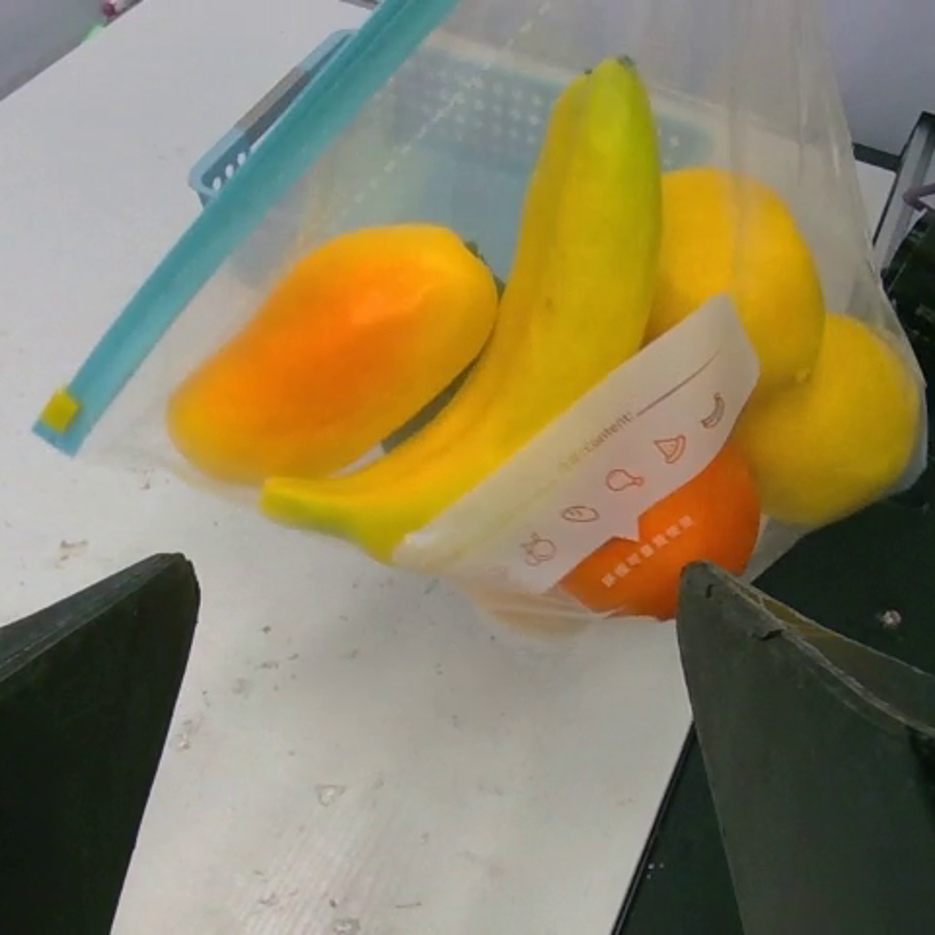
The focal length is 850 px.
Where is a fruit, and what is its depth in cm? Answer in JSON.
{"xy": [579, 273], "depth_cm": 23.3}
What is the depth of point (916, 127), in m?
0.72
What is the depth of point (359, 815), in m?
0.41
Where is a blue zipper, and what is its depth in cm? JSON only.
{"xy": [244, 205], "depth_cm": 22.5}
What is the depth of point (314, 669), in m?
0.45
